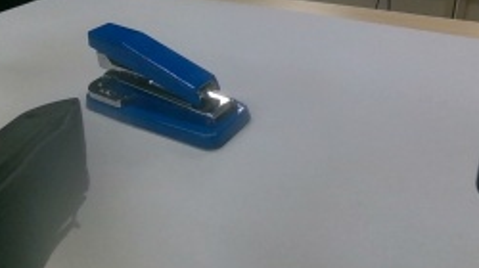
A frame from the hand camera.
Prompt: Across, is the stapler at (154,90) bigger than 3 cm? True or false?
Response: True

